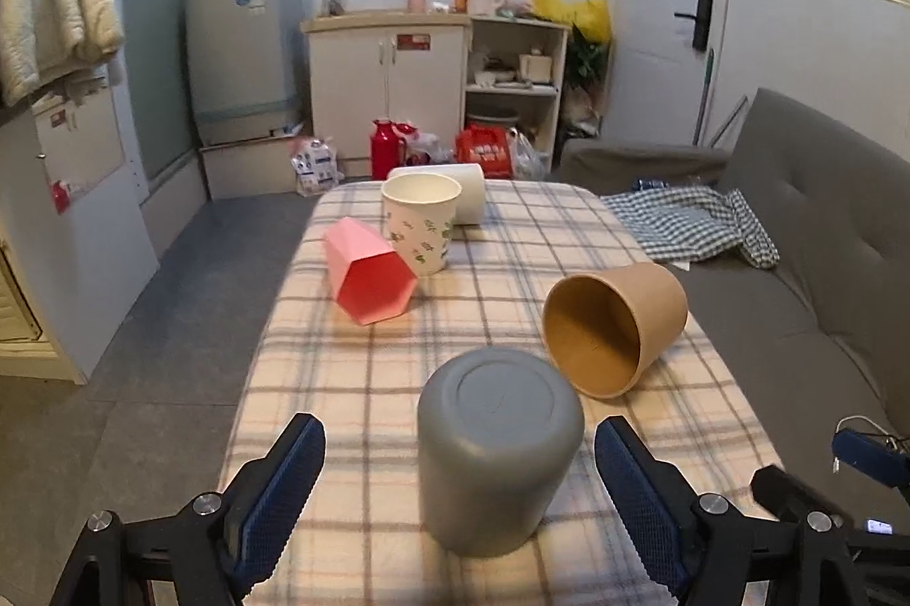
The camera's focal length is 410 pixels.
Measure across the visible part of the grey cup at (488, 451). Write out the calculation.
Real size ≈ 6.2 cm
Edges: (417, 453), (578, 450)
Size in the image = √((578 - 417)² + (453 - 450)²) = 161 px
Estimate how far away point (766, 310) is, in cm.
70.9
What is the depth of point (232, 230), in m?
1.492
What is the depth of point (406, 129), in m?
1.508
